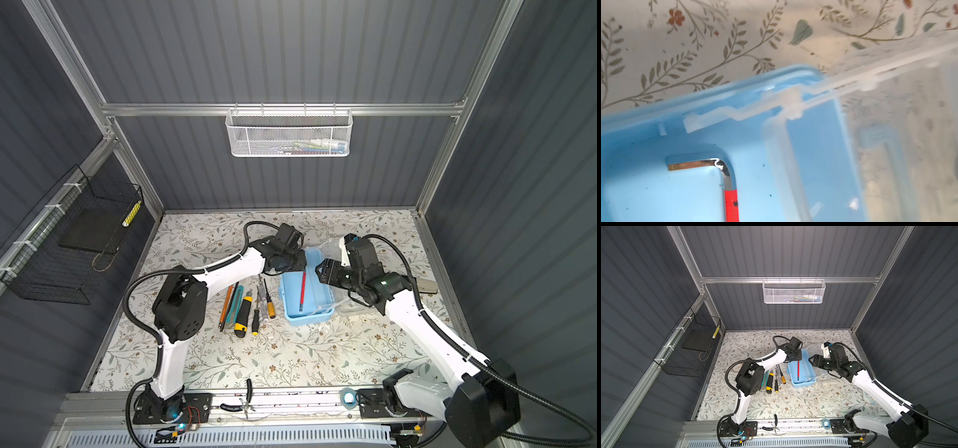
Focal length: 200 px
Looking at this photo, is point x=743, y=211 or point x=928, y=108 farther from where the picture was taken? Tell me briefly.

Point x=928, y=108 is further.

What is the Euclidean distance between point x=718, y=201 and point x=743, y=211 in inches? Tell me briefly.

Around 0.9 inches, point to point.

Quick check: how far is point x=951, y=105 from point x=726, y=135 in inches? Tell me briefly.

Somewhere around 12.6 inches.

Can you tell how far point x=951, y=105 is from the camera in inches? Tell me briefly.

It's about 12.8 inches away.

